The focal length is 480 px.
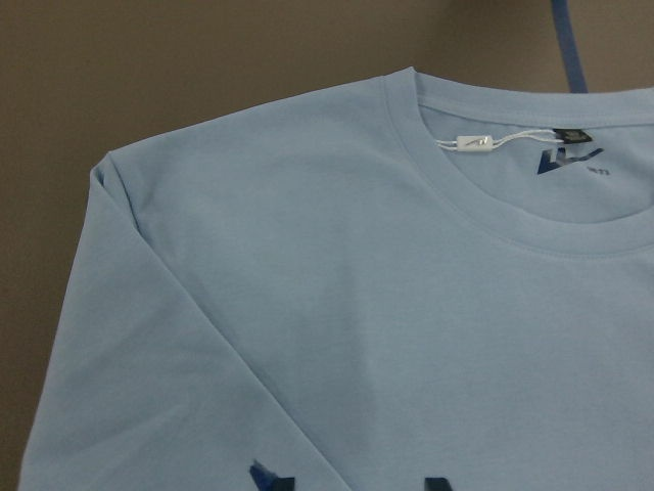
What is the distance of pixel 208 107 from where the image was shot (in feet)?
0.855

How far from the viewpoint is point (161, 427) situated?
19.9 centimetres

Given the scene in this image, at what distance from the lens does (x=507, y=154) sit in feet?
0.821

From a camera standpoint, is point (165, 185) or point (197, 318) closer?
point (197, 318)

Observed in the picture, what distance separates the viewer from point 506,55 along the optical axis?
0.276 m

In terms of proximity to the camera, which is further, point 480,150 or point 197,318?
point 480,150

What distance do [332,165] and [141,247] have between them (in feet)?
0.337

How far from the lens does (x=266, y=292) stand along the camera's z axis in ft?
0.725

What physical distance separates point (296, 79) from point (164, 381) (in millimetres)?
174

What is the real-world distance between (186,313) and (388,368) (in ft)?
0.309

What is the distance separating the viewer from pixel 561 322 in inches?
8.50

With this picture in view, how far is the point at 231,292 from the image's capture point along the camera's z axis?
0.221 metres

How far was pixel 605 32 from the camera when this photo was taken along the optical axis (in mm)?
283

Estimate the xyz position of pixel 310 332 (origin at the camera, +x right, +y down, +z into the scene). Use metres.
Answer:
(-0.008, 0.038, 0.214)

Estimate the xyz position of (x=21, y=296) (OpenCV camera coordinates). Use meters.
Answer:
(-0.142, 0.022, 0.220)

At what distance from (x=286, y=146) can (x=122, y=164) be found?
0.085m

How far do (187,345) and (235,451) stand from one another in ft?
0.164

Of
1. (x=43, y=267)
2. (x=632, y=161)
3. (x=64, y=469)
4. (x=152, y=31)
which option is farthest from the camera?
(x=152, y=31)

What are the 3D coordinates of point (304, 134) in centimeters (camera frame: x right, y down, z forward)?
(-1.3, -6.1, 25.3)

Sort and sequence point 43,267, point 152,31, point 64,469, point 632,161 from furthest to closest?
point 152,31 → point 632,161 → point 43,267 → point 64,469

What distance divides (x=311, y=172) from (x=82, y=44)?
160 millimetres

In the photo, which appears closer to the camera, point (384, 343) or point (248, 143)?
point (384, 343)

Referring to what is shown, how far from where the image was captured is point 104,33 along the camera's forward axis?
11.00 inches
